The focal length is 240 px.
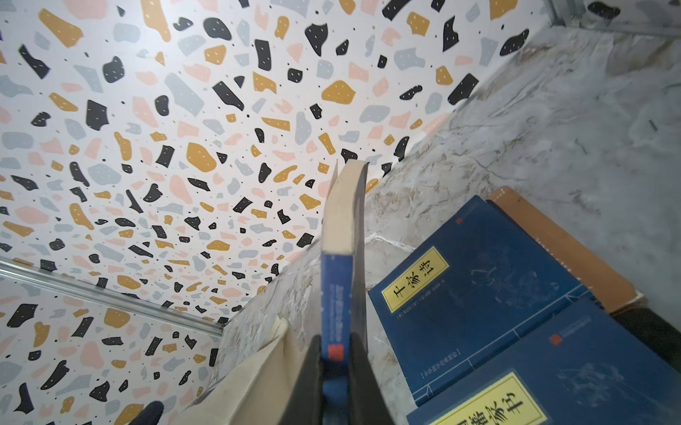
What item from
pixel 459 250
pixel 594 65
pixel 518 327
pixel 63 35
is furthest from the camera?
pixel 63 35

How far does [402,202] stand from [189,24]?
45.3 centimetres

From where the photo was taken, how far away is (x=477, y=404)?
191mm

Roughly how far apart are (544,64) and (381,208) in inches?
12.63

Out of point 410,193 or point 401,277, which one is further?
point 410,193

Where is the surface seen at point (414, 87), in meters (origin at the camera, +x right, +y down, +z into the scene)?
(0.152, -0.223, 0.459)

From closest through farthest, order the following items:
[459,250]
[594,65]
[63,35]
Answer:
1. [459,250]
2. [594,65]
3. [63,35]

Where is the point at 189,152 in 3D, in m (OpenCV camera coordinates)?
(-0.311, -0.118, 0.507)

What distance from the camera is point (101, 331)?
690 millimetres

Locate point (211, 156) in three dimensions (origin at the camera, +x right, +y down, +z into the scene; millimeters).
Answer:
(-269, -112, 514)

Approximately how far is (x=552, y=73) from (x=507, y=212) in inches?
8.87

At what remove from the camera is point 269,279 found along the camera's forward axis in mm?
764

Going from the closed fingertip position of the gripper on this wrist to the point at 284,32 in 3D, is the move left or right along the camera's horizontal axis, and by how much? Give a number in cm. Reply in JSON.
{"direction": "left", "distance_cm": 8.7}

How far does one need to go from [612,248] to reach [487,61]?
37.3 centimetres

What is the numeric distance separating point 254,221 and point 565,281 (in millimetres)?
589

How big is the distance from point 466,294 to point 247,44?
472 millimetres

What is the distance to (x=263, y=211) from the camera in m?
0.611

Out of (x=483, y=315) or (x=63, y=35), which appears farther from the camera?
(x=63, y=35)

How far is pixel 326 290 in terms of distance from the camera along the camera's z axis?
7.2 centimetres

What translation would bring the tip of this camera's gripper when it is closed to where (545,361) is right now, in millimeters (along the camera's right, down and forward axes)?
(152, 51, 78)

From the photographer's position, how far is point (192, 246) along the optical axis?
2.167 feet

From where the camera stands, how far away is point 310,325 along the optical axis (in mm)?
486

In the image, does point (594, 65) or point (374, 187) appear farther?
point (374, 187)

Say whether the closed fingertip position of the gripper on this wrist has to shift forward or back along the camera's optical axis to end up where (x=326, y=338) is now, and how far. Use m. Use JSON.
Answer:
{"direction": "back", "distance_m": 0.021}

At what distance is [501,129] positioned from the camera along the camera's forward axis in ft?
1.166

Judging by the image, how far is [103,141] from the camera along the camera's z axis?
1.576ft

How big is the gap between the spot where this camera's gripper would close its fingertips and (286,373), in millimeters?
287
